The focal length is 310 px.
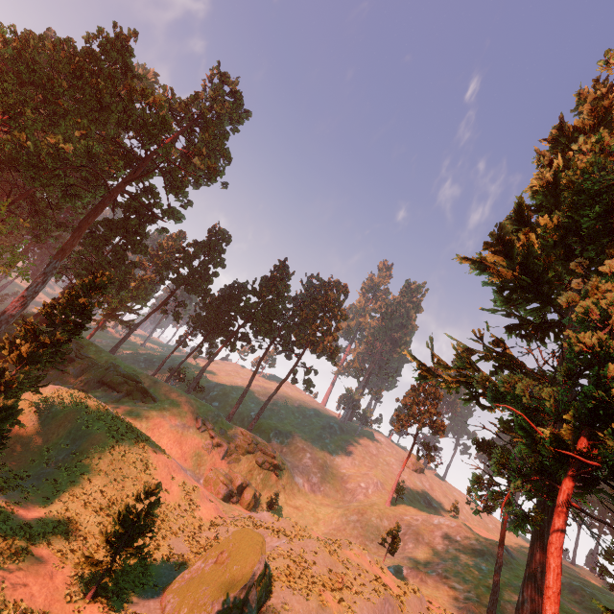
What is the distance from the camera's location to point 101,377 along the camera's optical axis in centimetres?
4222

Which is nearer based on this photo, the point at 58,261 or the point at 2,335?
the point at 58,261

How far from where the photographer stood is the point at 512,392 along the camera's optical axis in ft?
64.1

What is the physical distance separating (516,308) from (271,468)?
38.7m

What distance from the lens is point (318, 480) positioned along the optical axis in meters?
51.8

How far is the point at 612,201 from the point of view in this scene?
2239 centimetres

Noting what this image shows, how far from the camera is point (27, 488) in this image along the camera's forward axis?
2320 centimetres

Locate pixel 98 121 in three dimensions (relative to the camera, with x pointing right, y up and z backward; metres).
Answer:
(-28.12, 25.02, -41.38)

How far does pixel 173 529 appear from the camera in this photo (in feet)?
81.7

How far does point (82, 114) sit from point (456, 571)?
67.9 metres

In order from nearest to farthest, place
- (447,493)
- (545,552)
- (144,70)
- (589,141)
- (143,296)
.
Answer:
(545,552) → (589,141) → (143,296) → (447,493) → (144,70)

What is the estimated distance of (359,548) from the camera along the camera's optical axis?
28391 mm

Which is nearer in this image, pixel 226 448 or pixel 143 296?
pixel 226 448

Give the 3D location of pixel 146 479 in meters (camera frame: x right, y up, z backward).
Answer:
(-14.54, -15.58, -27.78)

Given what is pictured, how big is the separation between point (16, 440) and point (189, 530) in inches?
649

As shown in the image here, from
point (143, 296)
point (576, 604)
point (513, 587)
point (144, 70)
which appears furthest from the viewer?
point (144, 70)

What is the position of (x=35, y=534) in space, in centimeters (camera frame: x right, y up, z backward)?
(-1694, -1419, -1912)

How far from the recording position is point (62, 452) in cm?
2653

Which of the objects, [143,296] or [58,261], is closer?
[58,261]

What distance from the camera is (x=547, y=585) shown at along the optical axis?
13.9 metres

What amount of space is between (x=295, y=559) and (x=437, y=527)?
30.9m

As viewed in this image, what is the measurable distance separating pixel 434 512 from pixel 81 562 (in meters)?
59.4

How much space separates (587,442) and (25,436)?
40810 millimetres
